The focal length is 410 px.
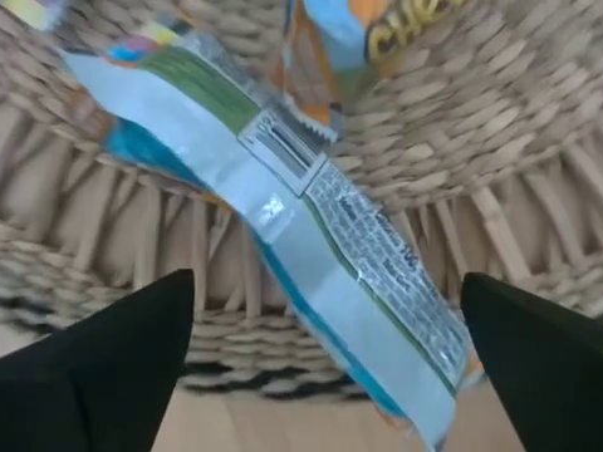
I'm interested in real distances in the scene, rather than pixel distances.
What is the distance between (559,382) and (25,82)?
0.500 ft

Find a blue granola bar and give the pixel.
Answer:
[310, 239]

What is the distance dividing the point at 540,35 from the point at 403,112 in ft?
0.137

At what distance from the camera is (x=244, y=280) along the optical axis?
128 millimetres

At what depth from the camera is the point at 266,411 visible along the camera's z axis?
0.465 feet

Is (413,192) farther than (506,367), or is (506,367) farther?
(413,192)

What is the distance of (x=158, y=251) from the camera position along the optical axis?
12.7 cm

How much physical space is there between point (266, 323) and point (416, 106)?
8.1 centimetres

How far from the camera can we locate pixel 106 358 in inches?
2.46

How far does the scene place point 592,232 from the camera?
0.119 m

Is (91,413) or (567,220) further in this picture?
(567,220)

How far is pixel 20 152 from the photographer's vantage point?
0.121m

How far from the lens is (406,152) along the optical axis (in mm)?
118

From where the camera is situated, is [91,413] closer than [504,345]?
Yes

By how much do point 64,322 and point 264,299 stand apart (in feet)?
0.219

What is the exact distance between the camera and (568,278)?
121 millimetres

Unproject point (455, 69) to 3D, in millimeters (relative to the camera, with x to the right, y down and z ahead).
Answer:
(43, -44, 112)

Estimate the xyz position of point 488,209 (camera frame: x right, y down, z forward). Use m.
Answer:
(0.056, -0.005, 0.120)
